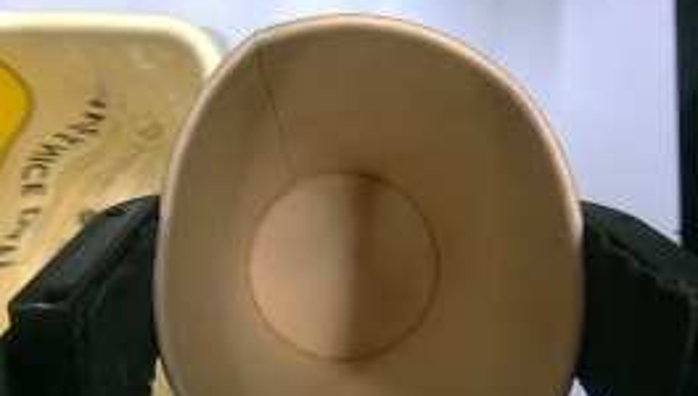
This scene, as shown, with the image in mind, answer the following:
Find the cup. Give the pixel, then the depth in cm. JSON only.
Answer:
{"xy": [366, 270], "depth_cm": 15.4}

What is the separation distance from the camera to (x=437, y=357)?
124 mm

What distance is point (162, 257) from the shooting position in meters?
0.08

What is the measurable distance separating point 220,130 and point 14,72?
0.20 meters

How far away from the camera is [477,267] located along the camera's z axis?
0.396 ft

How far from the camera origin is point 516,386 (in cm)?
9.4

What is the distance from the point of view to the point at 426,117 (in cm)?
10.6

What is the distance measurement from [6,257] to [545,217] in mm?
290

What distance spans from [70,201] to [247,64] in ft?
0.88

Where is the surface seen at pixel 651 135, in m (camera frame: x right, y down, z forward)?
(0.181, -0.037, 0.359)

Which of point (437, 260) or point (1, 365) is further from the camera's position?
point (437, 260)

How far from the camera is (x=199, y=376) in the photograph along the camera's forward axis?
0.09 m

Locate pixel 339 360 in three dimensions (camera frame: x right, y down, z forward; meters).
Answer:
(-0.003, 0.043, 0.149)

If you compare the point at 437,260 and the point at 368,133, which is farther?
the point at 437,260

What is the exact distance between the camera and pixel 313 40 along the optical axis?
0.290 ft

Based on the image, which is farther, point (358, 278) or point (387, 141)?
point (358, 278)

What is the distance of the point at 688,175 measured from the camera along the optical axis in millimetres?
376

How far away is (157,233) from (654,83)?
36.0cm
